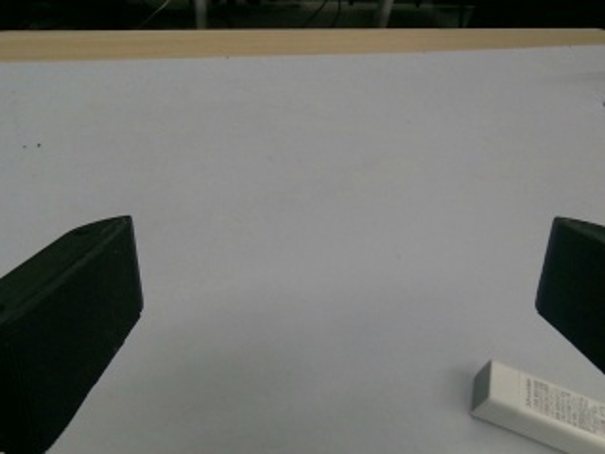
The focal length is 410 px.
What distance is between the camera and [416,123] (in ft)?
1.081

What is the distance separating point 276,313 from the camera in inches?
7.90

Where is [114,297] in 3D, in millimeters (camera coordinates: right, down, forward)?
(-36, 14, 80)

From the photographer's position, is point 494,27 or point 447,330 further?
point 494,27

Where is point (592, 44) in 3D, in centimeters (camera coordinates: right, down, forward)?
(39.8, -25.0, 54.8)

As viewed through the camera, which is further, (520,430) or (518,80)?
(518,80)

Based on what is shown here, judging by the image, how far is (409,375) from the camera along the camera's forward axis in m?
0.187

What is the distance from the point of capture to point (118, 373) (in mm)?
172

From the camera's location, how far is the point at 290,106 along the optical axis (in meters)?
0.320

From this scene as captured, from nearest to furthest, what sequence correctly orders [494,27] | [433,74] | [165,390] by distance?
[165,390]
[433,74]
[494,27]

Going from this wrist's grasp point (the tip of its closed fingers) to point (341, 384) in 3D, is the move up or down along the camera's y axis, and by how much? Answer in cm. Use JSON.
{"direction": "down", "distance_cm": 6.8}

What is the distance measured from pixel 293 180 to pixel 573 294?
0.647ft

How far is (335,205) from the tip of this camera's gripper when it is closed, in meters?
0.145

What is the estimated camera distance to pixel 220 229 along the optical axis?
23.1 centimetres

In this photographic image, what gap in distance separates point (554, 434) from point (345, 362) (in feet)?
0.296

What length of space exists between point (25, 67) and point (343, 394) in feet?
1.060

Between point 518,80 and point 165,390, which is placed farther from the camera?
point 518,80

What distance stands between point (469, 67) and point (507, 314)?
29.3cm

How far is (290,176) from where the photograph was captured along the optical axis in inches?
10.53

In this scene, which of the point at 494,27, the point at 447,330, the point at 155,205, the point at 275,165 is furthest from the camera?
the point at 494,27

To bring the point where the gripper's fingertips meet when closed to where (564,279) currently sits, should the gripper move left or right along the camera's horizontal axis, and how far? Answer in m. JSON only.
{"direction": "right", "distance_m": 0.043}

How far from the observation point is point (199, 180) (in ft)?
0.833

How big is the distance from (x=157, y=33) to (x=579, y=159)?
405mm

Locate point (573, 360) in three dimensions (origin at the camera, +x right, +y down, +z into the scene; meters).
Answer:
(0.137, 0.067, 0.203)

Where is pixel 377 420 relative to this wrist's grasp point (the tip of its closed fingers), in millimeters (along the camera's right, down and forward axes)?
(19, 80, 61)

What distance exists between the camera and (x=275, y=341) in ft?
0.625

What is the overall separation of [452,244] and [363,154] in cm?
9.2
